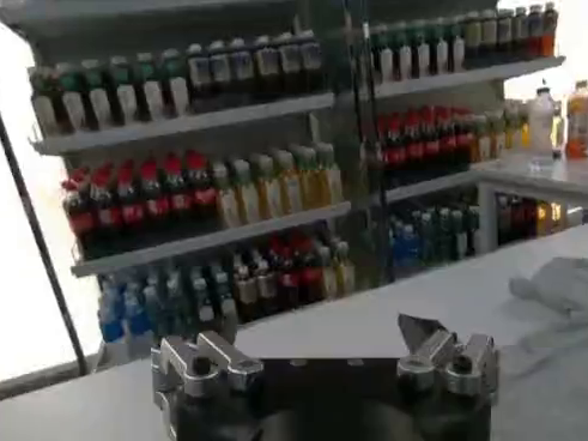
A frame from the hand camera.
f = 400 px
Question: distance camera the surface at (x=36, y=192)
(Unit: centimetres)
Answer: Close to 156.9 cm.

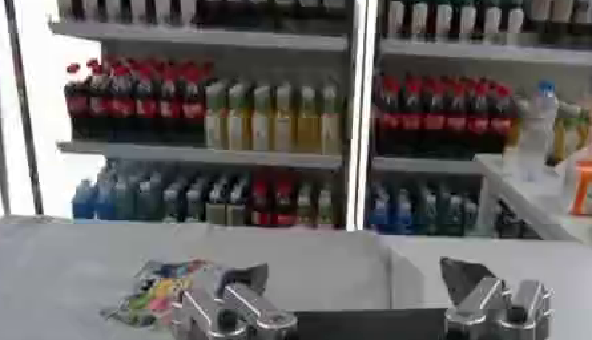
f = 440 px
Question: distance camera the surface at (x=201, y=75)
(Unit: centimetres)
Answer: Close to 144.8 cm.

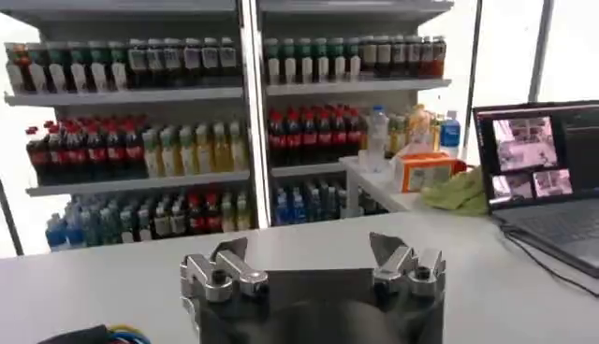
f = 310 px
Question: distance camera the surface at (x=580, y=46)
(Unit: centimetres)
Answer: Close to 202.6 cm.

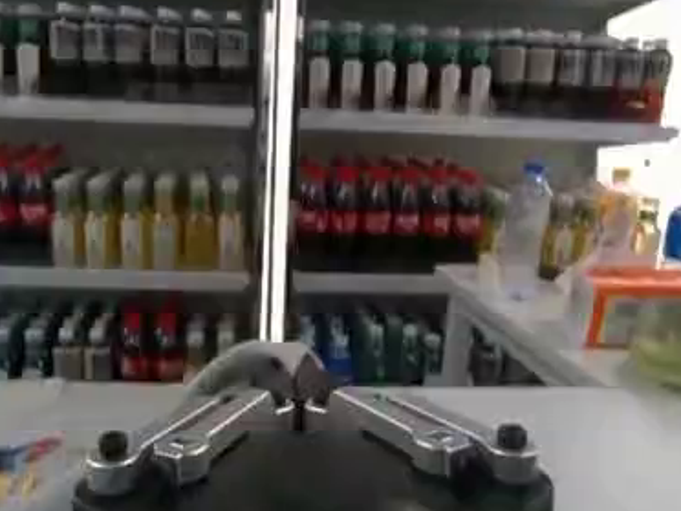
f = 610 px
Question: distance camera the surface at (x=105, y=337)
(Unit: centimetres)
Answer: Close to 131.2 cm.

